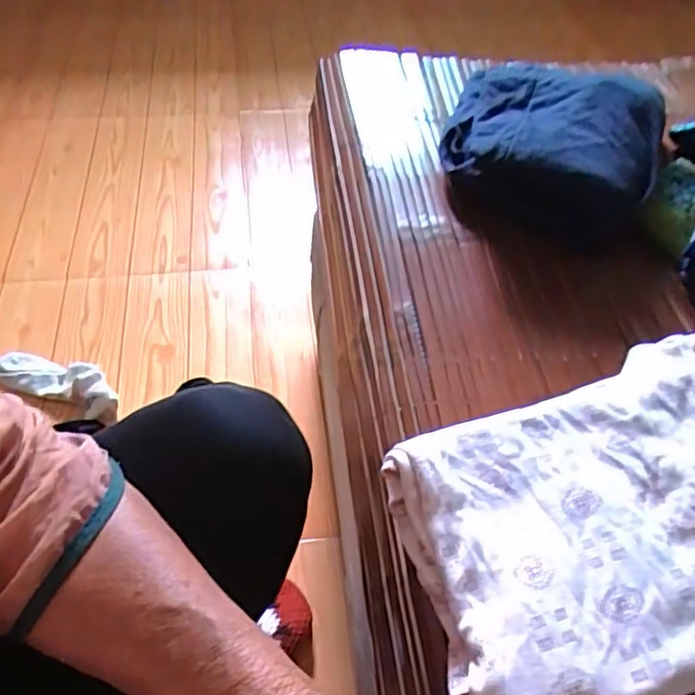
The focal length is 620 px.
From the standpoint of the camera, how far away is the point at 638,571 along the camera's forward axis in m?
0.333

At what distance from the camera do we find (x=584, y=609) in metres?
0.320

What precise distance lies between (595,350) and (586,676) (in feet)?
0.785

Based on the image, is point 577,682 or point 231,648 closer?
point 231,648

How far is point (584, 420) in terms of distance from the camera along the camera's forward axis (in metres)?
0.390

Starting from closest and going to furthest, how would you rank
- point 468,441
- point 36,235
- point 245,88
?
point 468,441 < point 36,235 < point 245,88

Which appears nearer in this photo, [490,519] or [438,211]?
[490,519]

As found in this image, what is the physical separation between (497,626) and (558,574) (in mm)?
46

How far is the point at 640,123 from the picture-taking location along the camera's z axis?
0.540 metres

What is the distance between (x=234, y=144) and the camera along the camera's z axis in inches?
50.54

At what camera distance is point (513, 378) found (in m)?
0.446

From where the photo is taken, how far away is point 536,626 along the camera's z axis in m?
0.309

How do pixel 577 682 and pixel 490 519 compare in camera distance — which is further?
pixel 490 519

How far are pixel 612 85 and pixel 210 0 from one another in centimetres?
176.6

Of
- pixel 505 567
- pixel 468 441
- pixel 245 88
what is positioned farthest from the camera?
pixel 245 88

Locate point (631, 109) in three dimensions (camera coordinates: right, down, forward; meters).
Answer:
(0.247, -0.207, 0.538)

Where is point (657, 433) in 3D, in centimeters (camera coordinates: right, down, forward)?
(19.4, 5.4, 38.7)

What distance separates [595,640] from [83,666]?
247 mm

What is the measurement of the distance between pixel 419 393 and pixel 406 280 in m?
0.107

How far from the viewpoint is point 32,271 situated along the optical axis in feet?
3.552

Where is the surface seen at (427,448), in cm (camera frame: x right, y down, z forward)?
(4.8, 6.0, 36.5)

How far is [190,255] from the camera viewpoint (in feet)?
3.686

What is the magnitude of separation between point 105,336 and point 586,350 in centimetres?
80.7
